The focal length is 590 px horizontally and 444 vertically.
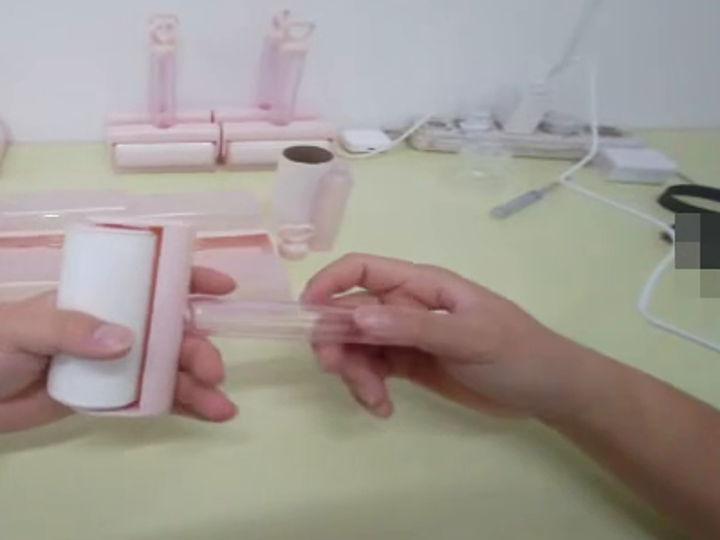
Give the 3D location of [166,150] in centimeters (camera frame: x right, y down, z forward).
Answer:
(-18.6, -16.3, 58.0)

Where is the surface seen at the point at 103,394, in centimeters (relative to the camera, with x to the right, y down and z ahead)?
(-10.6, 7.4, 24.4)

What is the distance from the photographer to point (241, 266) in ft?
1.657

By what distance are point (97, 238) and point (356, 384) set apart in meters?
0.159

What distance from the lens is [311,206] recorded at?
1.640 feet

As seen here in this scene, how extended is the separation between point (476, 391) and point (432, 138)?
48.5cm

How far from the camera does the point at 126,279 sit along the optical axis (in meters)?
0.238

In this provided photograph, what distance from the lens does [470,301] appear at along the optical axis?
0.324 metres

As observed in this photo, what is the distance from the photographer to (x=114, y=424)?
32.4cm

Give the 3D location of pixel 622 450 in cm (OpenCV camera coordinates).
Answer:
(10.5, 10.3, 34.0)

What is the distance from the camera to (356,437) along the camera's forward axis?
374 millimetres

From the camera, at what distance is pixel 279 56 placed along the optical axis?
576 millimetres

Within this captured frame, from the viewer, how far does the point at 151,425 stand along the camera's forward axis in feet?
1.097

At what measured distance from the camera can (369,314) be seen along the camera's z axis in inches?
11.37
